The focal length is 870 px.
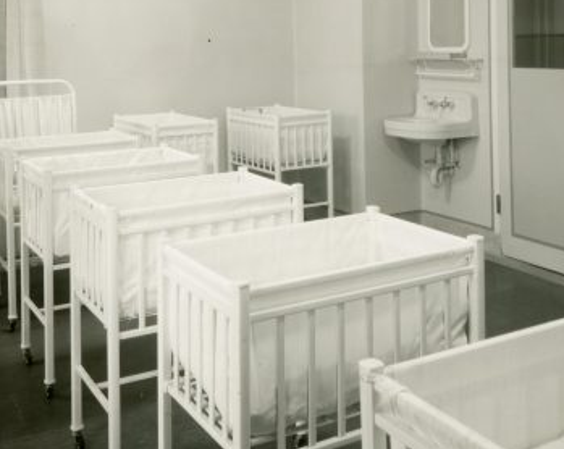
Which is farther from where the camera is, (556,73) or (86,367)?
(556,73)

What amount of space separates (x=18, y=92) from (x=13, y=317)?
1325 millimetres

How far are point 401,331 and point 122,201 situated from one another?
124 cm

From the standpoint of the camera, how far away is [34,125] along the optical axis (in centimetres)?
437

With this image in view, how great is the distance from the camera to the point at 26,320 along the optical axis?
11.0 ft

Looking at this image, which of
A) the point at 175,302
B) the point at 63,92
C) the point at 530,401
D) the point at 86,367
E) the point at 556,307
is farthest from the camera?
the point at 63,92

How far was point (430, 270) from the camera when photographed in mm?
1876

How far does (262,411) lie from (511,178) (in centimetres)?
318

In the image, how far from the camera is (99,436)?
2.70 meters

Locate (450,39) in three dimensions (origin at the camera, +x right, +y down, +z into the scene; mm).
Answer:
(942, -1038, 4906)

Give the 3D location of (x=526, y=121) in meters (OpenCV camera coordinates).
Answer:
(1.23, -0.52, 4.43)

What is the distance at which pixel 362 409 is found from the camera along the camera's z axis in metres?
1.35

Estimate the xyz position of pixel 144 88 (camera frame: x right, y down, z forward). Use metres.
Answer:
(-0.79, -0.79, 4.99)

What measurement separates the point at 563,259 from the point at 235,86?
7.19 feet

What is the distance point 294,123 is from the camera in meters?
4.76

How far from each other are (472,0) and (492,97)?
0.54 metres

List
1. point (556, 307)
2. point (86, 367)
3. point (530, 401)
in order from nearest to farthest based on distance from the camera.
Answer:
1. point (530, 401)
2. point (86, 367)
3. point (556, 307)

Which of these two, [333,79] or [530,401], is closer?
[530,401]

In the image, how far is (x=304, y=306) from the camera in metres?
1.69

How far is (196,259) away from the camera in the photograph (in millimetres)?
2029

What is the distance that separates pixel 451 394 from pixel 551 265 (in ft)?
10.3

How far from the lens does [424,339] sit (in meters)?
1.88

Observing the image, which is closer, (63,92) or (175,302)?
(175,302)
